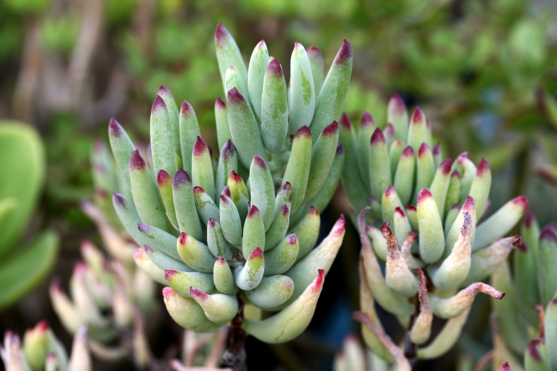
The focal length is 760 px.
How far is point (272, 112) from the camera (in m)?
0.292
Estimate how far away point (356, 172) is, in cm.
34.1
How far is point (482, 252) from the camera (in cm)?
31.6
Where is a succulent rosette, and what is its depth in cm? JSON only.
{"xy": [240, 193], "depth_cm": 29.5}
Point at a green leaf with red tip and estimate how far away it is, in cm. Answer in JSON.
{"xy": [333, 91], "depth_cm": 30.1}
